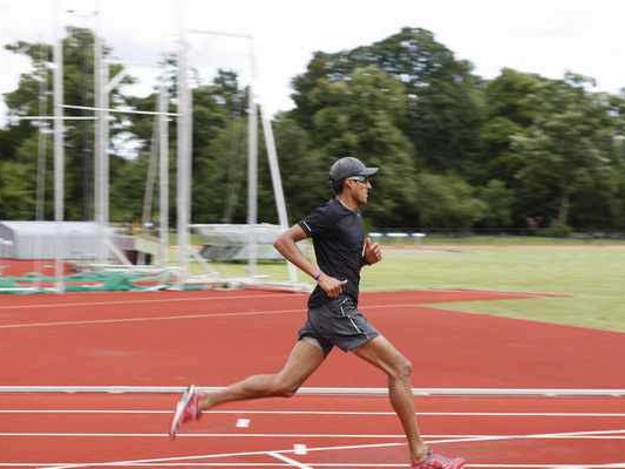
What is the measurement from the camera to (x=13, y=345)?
11.6m

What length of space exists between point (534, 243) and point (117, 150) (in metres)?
26.8

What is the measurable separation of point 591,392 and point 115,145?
49417mm

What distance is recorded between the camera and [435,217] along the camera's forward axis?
66.3 m

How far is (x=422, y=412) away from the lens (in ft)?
24.3

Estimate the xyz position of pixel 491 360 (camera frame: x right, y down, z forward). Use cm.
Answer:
(198, 139, 1053)

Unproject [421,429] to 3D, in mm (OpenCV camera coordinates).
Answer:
(762, 1364, 6673)

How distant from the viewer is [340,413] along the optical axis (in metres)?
7.21

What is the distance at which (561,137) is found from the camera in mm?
71755

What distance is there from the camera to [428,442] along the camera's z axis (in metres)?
6.26

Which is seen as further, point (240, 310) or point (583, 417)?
point (240, 310)

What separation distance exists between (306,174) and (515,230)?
16.0 metres

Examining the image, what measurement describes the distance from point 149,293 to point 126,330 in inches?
286

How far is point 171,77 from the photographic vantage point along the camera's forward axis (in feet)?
181

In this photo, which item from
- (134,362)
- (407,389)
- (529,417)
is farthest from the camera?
(134,362)

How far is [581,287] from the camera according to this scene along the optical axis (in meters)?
22.9

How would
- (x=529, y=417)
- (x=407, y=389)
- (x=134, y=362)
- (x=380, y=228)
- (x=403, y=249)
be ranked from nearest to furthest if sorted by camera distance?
(x=407, y=389) → (x=529, y=417) → (x=134, y=362) → (x=403, y=249) → (x=380, y=228)

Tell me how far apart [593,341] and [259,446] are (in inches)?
290

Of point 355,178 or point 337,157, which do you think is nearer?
point 355,178

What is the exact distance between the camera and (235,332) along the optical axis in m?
13.0

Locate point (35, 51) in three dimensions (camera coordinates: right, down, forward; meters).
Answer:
(-17.98, -11.92, 62.15)

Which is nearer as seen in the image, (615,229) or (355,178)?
(355,178)

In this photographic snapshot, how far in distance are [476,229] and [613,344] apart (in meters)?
56.5
